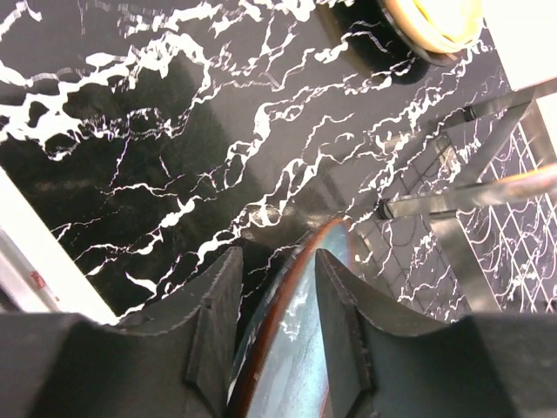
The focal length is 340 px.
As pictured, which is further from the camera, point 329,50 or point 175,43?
point 329,50

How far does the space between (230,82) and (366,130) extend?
0.532 ft

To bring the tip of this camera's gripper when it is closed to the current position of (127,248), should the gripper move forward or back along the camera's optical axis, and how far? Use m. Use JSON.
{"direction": "forward", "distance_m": 0.072}

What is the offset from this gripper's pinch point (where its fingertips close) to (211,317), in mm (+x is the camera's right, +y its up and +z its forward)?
(-16, -7, -64)

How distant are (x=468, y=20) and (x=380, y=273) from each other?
349mm

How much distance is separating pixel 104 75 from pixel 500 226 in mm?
552

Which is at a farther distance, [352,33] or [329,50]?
[352,33]

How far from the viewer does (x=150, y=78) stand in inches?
9.56

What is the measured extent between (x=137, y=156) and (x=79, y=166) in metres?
0.036

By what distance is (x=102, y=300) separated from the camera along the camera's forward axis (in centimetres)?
21.0

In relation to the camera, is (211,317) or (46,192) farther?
(46,192)

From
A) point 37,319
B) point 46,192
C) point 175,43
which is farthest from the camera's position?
point 175,43

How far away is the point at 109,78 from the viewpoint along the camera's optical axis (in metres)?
0.227

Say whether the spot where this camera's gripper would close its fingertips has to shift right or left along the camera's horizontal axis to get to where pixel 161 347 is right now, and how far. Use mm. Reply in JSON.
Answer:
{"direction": "left", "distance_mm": 17}

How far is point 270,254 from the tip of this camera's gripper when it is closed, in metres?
0.134

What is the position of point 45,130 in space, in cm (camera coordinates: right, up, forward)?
(-14.3, 5.0, 20.4)

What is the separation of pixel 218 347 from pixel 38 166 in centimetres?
17.7

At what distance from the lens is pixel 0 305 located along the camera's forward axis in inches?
7.27

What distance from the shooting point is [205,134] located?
0.262 metres

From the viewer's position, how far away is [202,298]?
0.090 metres

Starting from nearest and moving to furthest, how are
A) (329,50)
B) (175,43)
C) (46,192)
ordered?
(46,192) < (175,43) < (329,50)

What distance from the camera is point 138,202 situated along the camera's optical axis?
9.00 inches

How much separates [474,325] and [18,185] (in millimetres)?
235

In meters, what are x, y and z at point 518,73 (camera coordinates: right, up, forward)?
(0.413, 0.243, 0.588)

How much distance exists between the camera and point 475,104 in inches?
19.46

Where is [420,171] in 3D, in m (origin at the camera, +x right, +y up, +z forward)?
(0.170, 0.051, 0.415)

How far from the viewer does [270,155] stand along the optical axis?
0.293 m
